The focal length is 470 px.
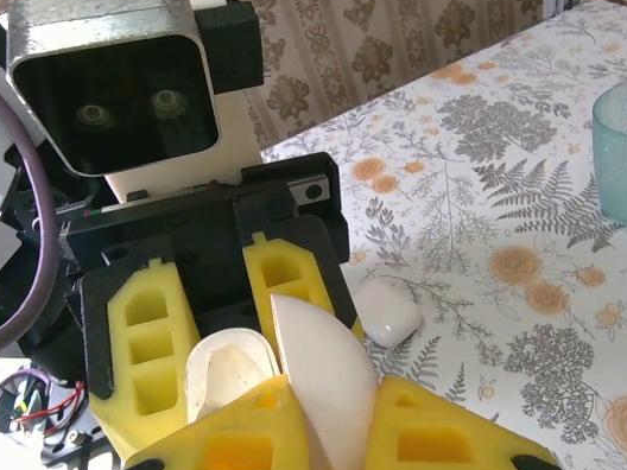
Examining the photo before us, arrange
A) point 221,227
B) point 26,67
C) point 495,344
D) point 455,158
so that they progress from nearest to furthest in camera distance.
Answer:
point 26,67 → point 221,227 → point 495,344 → point 455,158

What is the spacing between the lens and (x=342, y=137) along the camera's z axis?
2.004 ft

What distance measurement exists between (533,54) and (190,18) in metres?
0.624

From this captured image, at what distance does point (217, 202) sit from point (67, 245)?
1.86 inches

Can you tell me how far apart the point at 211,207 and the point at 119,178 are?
3.3cm

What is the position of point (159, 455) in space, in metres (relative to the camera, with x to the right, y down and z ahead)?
(-0.022, 0.031, 0.066)

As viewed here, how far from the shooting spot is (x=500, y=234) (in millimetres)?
409

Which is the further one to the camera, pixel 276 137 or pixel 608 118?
pixel 276 137

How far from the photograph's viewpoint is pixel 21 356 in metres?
0.409

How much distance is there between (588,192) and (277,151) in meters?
0.384

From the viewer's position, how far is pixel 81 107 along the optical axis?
10.9 centimetres

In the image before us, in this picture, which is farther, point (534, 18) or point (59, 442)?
point (534, 18)

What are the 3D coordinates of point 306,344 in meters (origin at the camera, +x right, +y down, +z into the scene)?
(-0.001, 0.021, 0.089)

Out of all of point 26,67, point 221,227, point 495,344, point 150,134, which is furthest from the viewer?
point 495,344

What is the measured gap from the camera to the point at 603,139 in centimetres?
32.8

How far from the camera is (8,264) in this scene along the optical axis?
35.5 cm

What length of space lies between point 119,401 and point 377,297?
290mm

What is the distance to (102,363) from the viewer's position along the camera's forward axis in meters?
0.116

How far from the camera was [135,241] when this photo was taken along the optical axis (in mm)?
144

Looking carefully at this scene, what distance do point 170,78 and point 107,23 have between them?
0.67 inches

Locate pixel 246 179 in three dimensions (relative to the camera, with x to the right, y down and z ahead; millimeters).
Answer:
(-24, -20, 165)

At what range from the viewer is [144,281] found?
0.424 feet

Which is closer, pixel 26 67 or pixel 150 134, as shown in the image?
pixel 26 67
